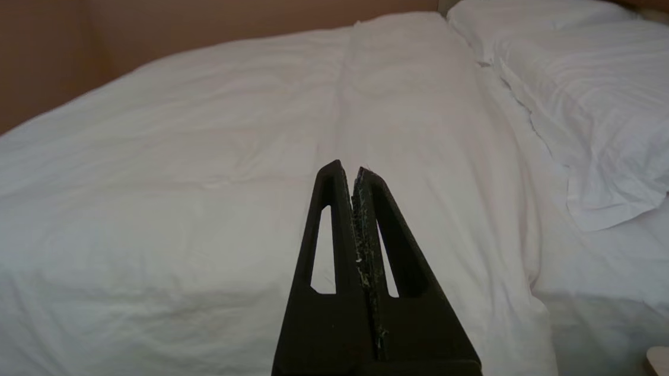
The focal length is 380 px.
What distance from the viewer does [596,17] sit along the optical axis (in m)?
1.21

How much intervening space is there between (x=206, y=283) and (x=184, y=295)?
4.3 cm

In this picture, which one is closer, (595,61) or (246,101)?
(595,61)

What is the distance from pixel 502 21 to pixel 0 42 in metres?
2.49

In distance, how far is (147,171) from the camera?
83.6 centimetres

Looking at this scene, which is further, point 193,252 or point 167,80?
point 167,80

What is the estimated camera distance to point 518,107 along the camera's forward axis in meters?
0.90

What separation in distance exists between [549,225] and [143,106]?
1.20m

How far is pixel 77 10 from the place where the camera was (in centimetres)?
254.2

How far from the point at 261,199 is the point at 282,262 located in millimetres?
157

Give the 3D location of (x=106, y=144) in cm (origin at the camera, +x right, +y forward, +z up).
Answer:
(-61.1, 99.9, 11.7)

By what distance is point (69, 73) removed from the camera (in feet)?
8.01

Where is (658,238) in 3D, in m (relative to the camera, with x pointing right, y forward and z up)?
(0.440, 0.522, -0.069)

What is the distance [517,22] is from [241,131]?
0.97 metres

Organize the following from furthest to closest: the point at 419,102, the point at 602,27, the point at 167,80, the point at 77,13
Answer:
the point at 77,13, the point at 167,80, the point at 602,27, the point at 419,102

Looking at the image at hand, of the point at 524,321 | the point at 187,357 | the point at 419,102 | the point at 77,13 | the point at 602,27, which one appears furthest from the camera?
the point at 77,13

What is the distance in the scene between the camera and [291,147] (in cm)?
84.1

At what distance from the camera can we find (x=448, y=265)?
471 mm

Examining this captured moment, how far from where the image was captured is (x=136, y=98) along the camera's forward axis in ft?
4.37

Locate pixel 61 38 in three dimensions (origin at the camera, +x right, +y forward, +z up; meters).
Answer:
(-1.764, 2.408, 0.964)

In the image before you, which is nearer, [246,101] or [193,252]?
[193,252]

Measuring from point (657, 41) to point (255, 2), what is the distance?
88.98 inches

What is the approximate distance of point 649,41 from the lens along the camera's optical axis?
0.90 m
